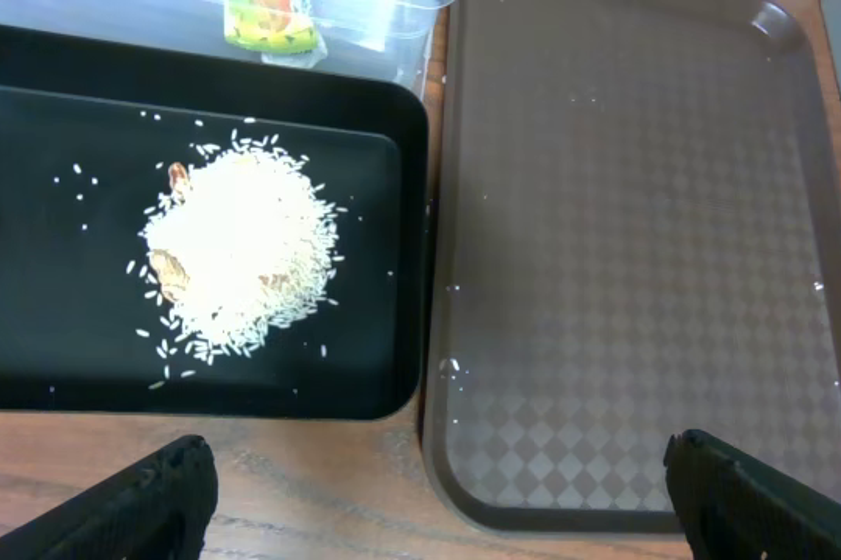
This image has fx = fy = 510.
Question: Horizontal alignment with the black tray near (45, 94) requires moving which way, left or right?
[A] right [B] left
Answer: B

Question: If I wanted my jaws lined up with the brown serving tray near (647, 316), how far would I slide sideways?
[A] right 13.4 cm [B] left 13.4 cm
Answer: A

Question: How far should the end effector advance along its axis to be level with the black tray near (45, 94)?
[A] 4.8 cm [B] 23.1 cm [C] 8.1 cm [D] 13.7 cm
Answer: B

Question: To point directly at the black tray near (45, 94), which way does the arm need to shift in the wrist camera view, upward or downward?
[A] down [B] up
Answer: B

Question: how far ahead of the gripper tips is the brown serving tray near (647, 316) along its axis
[A] 11.1 cm [B] 5.9 cm [C] 39.6 cm [D] 20.9 cm
Answer: D

